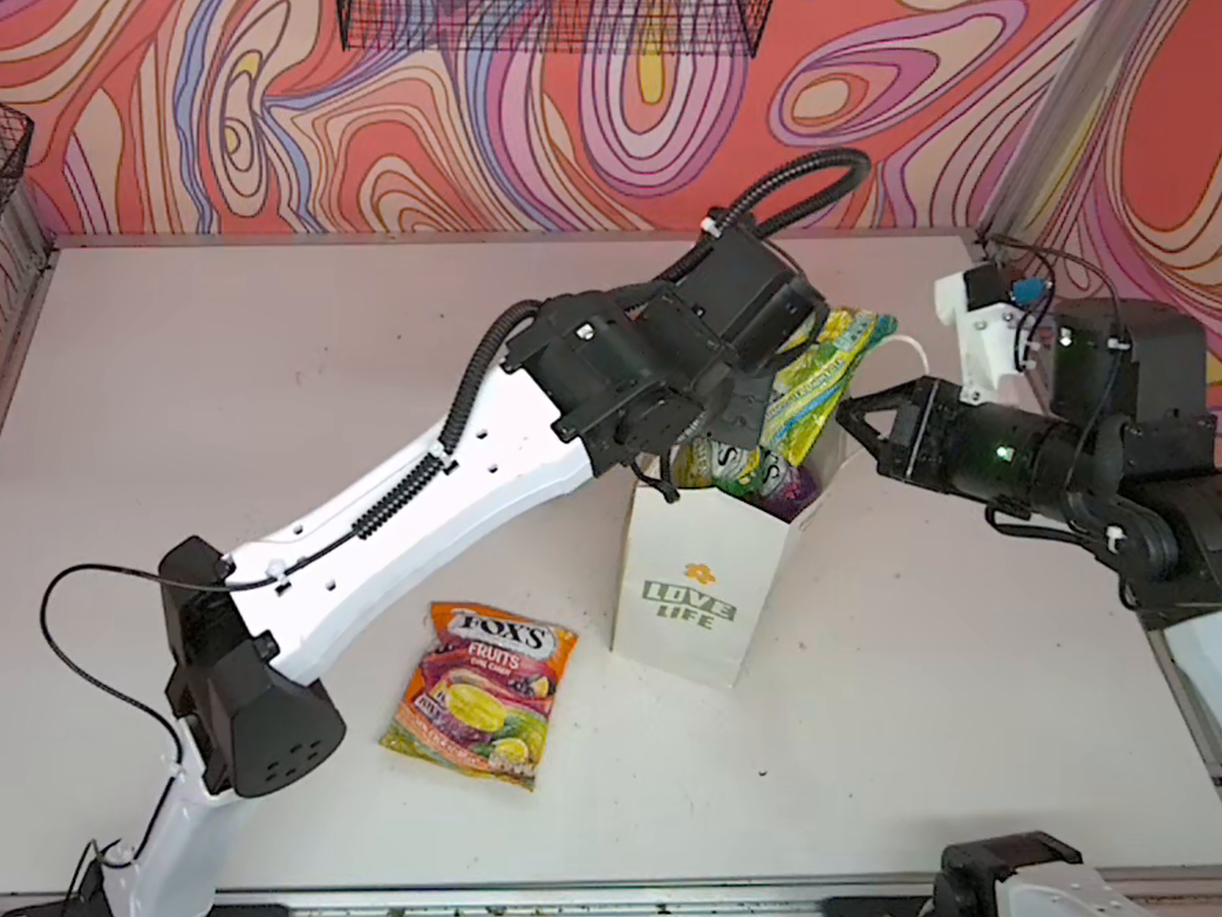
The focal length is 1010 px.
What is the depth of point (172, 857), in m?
0.571
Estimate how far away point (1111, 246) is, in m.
1.074
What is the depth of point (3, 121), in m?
0.869
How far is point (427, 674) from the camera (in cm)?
86.1
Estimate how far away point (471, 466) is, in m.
0.481
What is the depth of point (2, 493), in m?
1.049
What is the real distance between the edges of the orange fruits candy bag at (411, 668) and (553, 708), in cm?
12.5
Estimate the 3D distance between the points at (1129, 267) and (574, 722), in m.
0.735
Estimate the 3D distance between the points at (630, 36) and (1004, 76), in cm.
42.3
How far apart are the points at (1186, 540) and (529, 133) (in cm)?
83.6
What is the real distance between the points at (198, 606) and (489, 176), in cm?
79.4
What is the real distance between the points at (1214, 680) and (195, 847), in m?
0.518
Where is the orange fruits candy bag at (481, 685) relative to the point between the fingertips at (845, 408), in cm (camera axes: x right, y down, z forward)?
-25.6, 24.4, 13.8
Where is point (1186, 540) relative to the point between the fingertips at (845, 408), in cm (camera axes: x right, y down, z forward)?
6.2, 4.1, -25.4
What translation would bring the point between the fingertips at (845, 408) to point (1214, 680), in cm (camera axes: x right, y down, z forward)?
7.3, 10.4, -25.5
